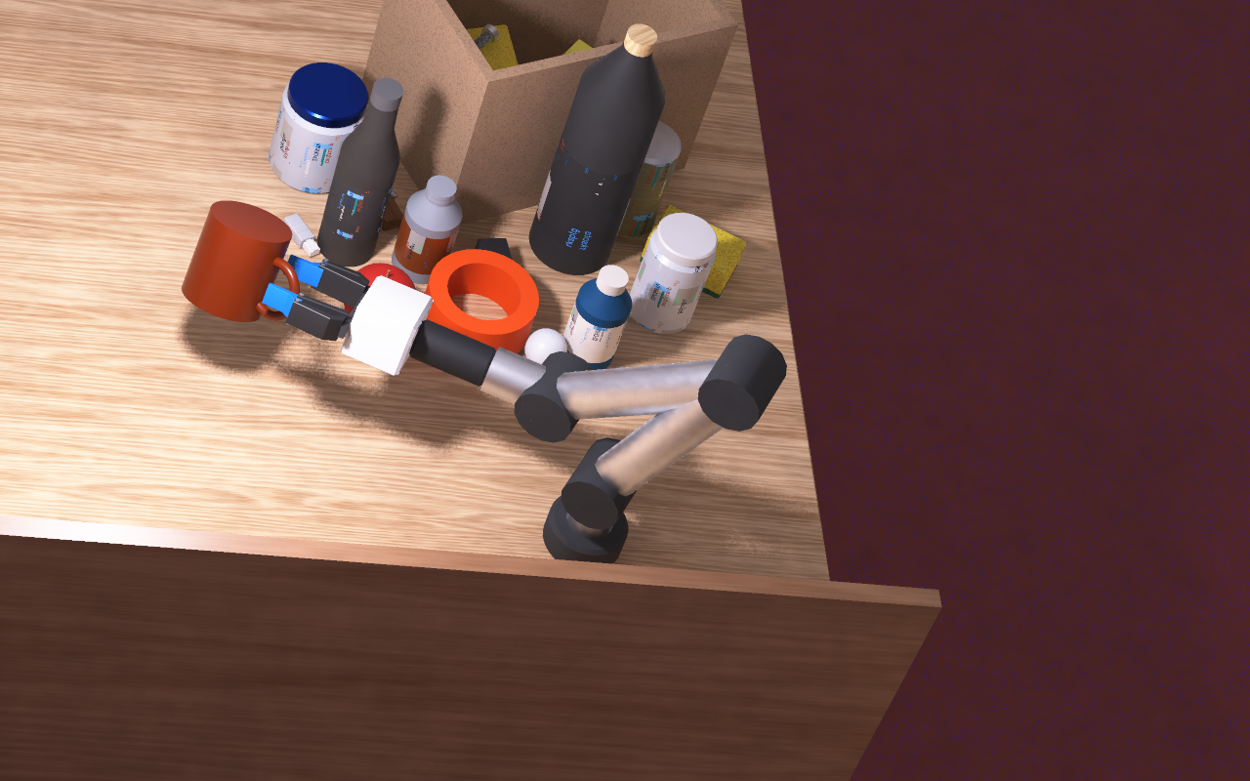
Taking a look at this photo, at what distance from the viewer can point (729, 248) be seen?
353.8 cm

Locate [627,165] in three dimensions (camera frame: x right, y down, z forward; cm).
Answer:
(0.2, -22.7, 339.3)

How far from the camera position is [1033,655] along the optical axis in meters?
4.164

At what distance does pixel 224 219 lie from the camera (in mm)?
3193

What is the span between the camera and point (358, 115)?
11.247 ft

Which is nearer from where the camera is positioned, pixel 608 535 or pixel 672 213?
pixel 608 535

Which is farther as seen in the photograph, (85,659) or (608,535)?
(608,535)

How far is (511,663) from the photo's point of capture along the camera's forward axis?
305.1 cm

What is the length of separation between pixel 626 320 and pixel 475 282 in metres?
0.169

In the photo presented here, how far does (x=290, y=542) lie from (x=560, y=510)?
1.374 ft

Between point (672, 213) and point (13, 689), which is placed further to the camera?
point (672, 213)

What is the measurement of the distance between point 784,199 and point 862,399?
349 millimetres

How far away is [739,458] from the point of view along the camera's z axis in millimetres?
3407

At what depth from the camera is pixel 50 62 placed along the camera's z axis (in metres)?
3.521

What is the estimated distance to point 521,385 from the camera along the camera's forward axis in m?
3.210

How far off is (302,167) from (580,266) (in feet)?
1.000

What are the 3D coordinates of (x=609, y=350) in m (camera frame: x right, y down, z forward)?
(-0.015, -0.040, 3.413)
